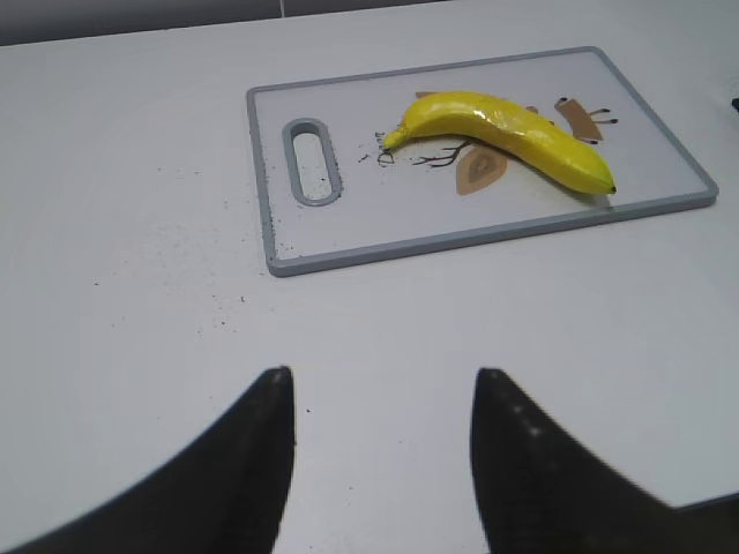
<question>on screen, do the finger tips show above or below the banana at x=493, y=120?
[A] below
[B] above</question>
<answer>A</answer>
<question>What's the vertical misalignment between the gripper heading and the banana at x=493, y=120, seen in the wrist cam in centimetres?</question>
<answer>Up: 1.8 centimeters.</answer>
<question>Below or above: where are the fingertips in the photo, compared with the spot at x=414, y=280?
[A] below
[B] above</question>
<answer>A</answer>
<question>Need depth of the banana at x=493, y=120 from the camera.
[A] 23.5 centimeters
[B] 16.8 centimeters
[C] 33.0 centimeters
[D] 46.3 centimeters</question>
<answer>D</answer>
